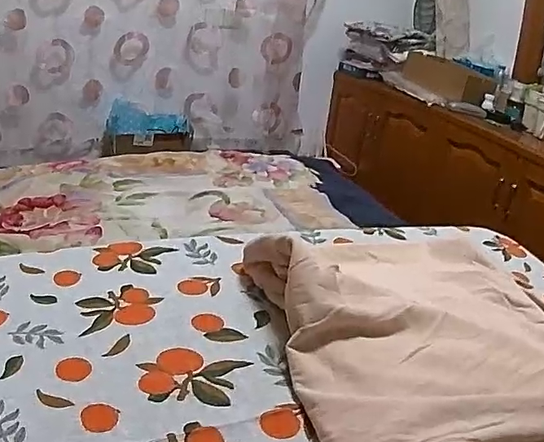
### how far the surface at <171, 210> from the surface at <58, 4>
1.20 meters

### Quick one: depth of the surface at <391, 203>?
2.03 meters

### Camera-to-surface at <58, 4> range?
1.74 meters

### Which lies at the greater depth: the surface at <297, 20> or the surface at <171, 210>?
the surface at <297, 20>

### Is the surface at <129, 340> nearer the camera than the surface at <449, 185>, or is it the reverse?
the surface at <129, 340>

